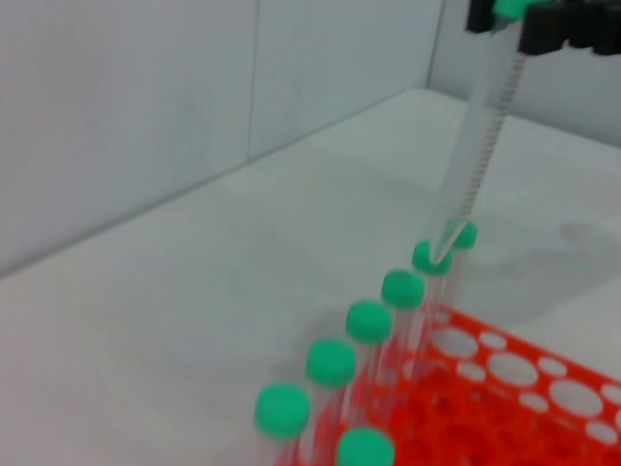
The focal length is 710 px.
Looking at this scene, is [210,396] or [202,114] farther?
[202,114]

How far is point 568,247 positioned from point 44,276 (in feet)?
1.432

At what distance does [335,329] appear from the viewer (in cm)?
49.2

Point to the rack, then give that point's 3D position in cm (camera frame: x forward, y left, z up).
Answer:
[565,436], at (36.3, -12.9, -10.3)

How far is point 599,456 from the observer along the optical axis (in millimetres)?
353

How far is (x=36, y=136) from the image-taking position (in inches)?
18.84

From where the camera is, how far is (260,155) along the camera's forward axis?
2.311 ft

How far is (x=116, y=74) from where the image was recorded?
20.19 inches

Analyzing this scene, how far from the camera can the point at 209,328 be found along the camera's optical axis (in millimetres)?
476

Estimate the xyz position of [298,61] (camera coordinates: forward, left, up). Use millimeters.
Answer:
(693, 11, 166)

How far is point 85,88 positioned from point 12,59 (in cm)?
6.0

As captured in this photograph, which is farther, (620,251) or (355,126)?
(355,126)

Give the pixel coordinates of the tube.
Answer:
[479, 150]

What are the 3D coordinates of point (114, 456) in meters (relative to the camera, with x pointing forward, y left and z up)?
(0.376, 0.102, -0.116)

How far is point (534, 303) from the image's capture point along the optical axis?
55.1cm

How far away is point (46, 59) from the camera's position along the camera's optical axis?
18.14 inches

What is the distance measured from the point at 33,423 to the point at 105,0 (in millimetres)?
272

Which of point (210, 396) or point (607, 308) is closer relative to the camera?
point (210, 396)

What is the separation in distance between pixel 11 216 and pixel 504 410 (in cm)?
34.1
